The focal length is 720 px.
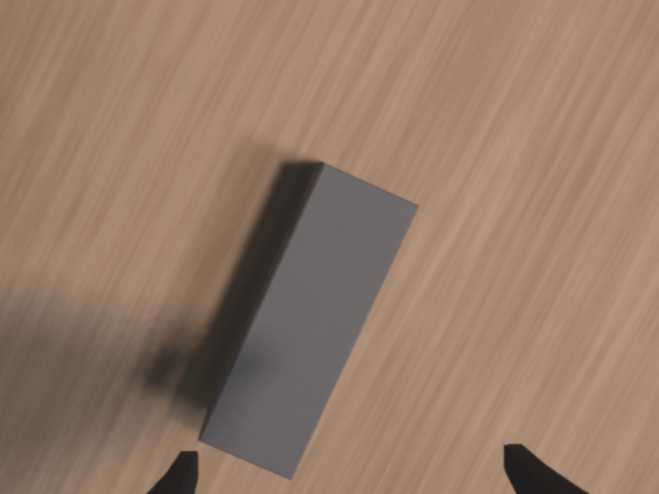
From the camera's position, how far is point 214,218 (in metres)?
0.334

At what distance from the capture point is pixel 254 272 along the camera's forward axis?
33.8cm

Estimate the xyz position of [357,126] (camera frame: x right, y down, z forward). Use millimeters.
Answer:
(13, -56, 332)

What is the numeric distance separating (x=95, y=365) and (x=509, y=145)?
0.725 ft

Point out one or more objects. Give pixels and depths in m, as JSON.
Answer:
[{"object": "block", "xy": [305, 320], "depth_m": 0.295}]

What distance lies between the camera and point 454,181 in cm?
33.8

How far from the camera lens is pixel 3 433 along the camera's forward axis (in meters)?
0.342

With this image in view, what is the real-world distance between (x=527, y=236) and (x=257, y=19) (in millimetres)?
162

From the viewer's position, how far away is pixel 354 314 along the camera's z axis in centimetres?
29.6

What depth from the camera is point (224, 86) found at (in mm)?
326

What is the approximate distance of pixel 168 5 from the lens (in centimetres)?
32.0

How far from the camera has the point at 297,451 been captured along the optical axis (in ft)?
0.993

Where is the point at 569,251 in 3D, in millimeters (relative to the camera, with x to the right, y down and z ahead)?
(113, 2, 345)
